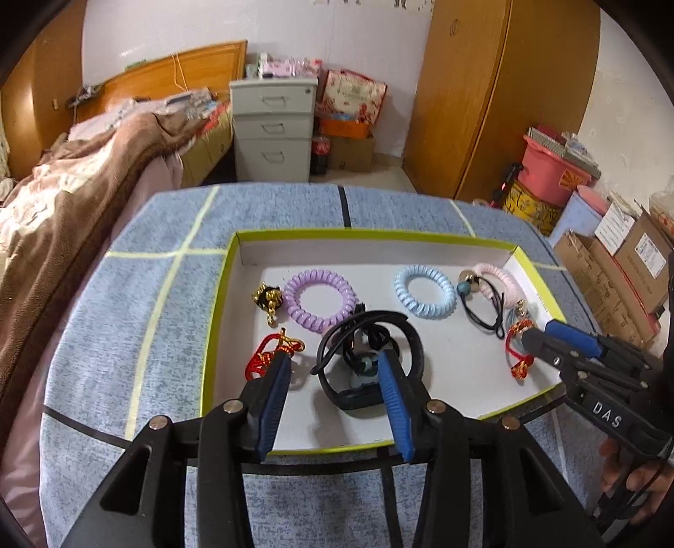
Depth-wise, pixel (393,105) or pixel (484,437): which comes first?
pixel (484,437)
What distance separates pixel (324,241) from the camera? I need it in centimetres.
20.1
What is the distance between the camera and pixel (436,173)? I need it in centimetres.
109.8
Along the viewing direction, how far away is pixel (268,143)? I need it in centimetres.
107.1
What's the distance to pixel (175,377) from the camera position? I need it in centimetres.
13.6
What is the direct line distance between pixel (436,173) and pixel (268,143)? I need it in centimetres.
82.2
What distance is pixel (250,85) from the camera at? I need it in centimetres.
82.1
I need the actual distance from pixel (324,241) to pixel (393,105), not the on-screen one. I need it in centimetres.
162.3
